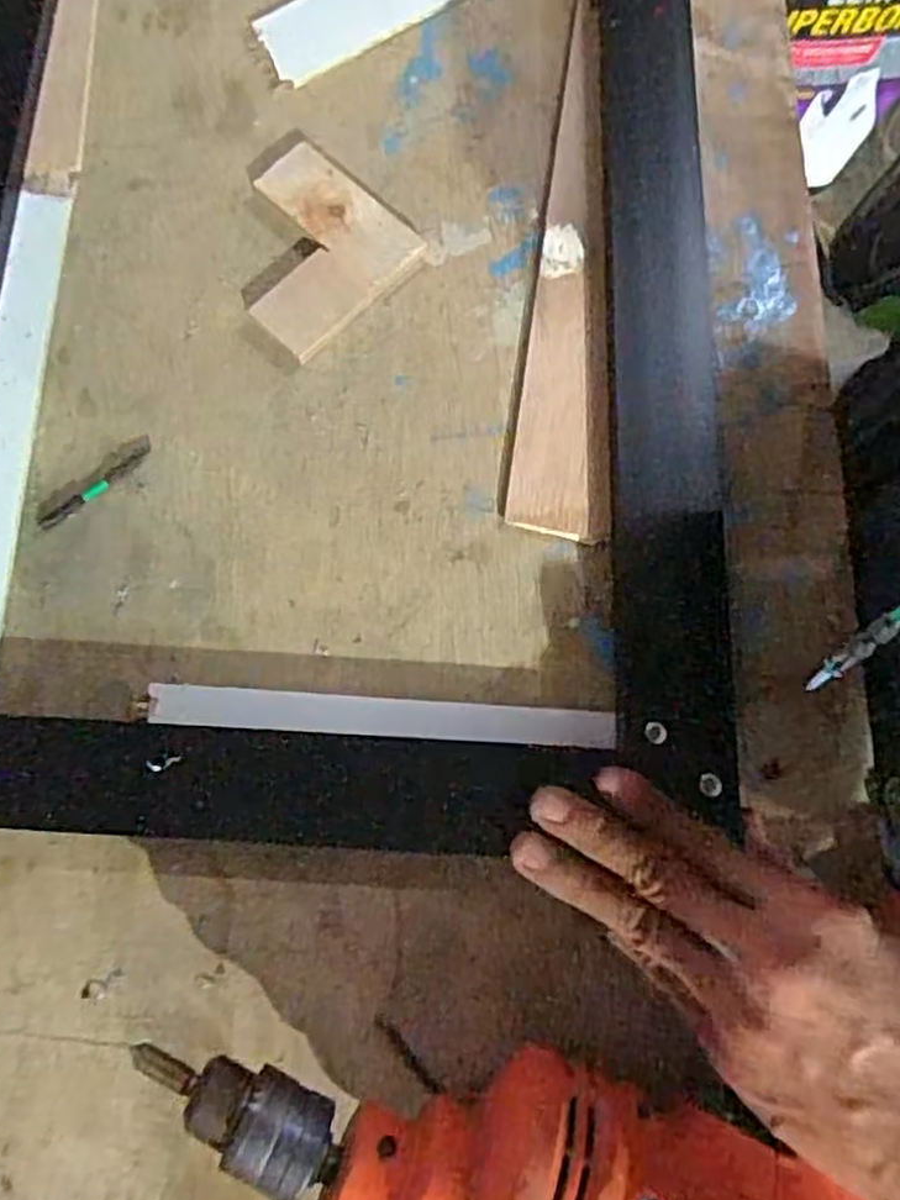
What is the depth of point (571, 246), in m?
0.42
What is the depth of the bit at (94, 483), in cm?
39.8
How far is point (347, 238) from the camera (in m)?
0.43
